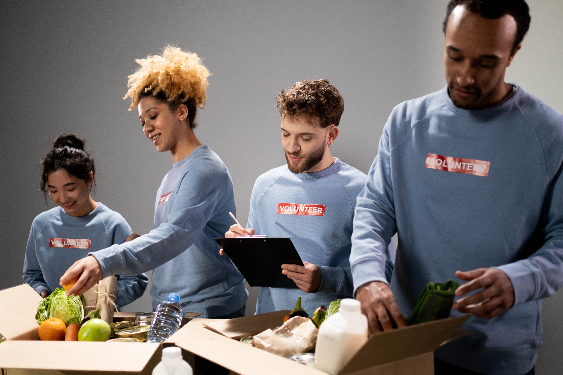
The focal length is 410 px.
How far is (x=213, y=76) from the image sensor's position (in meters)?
2.51

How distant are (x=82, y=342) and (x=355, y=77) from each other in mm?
1706

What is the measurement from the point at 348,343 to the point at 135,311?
1.49 m

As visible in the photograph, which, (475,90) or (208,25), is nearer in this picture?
(475,90)

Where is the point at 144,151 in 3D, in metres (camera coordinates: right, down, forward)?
(-0.90, -0.24, 2.71)

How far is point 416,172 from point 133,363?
892 millimetres

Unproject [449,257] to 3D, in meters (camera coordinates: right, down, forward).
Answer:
(0.46, 0.19, 1.13)

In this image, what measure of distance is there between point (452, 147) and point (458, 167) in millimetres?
63

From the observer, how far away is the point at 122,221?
2.13 m

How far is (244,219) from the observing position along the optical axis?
2.43 metres

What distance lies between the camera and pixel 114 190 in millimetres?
2754

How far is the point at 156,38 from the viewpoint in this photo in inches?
105

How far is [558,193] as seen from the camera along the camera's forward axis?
3.44 feet

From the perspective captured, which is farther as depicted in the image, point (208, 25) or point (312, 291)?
point (208, 25)

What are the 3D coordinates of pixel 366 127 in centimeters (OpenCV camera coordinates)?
(44, -31, 211)

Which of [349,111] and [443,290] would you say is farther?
[349,111]

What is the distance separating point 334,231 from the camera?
157 cm

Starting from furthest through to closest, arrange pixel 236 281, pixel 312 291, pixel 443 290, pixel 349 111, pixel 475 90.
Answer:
pixel 349 111 > pixel 236 281 > pixel 312 291 > pixel 475 90 > pixel 443 290

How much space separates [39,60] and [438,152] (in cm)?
287

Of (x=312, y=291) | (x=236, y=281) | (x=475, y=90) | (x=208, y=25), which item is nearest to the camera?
(x=475, y=90)

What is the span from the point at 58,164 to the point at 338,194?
4.66 feet

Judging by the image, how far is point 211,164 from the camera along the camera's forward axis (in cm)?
175

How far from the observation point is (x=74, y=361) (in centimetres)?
99
